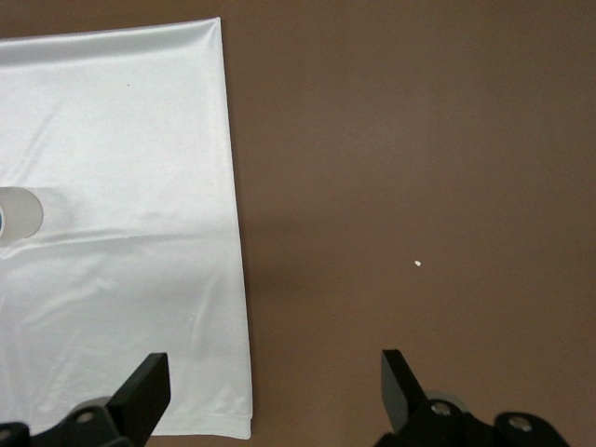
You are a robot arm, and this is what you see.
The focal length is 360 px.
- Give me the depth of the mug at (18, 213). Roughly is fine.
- Around 57 centimetres.
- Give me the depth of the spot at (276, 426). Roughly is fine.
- Around 65 centimetres.
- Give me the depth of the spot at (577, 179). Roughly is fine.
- Around 56 centimetres.
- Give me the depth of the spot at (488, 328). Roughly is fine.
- Around 61 centimetres.
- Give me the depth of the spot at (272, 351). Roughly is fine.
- Around 63 centimetres.
